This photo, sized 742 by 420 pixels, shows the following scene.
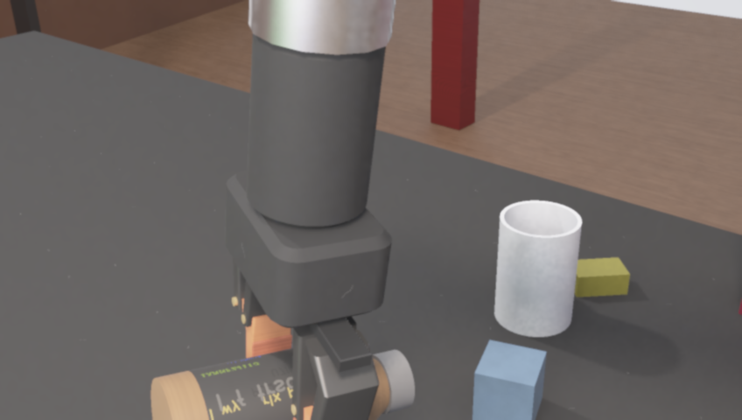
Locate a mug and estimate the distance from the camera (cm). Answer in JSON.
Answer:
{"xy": [536, 268], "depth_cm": 66.0}

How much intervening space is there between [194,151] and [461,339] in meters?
0.512

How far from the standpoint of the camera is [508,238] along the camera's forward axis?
26.16 inches

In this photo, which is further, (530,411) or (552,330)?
(552,330)

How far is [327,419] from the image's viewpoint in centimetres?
33.3

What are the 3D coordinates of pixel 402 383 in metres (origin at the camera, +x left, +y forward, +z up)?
(-0.016, 0.411, -0.086)

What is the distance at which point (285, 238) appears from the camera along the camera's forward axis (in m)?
0.319

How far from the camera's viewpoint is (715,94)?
12.041 feet

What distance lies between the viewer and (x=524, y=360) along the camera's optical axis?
592 millimetres

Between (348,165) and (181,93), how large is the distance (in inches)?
39.69

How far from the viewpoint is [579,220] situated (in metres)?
0.672

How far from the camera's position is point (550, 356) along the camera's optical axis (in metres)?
0.664

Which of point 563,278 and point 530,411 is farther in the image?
point 563,278

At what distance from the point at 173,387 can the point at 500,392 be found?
0.923 ft

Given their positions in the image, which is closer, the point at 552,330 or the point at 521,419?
the point at 521,419

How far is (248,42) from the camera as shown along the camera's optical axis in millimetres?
4576

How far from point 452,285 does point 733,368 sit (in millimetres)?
243

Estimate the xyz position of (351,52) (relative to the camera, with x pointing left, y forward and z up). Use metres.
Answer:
(0.007, 0.291, 0.055)
